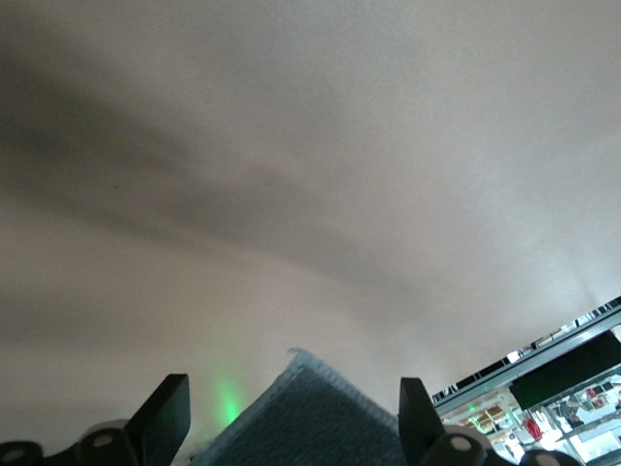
- What is the distance between the camera and the surface at column 541, row 222?
- 24.0 in
- Give me the direct distance from the surface at column 541, row 222 to the surface at column 245, row 24.
- 21.0 in
- What depth does the camera see the surface at column 162, row 326 at?
- 18.3 in
- camera distance: the surface at column 536, row 281 less than the surface at column 245, row 24? True or false?
- False
- How far off is the surface at column 138, row 248 from whoever took this picture?
- 13.9 in
- what's the real distance the surface at column 138, row 248 to the surface at column 162, row 326
- 5.7 in
- Which of these is closer to the viewer: the surface at column 462, row 461 or the surface at column 167, row 43?
- The surface at column 462, row 461
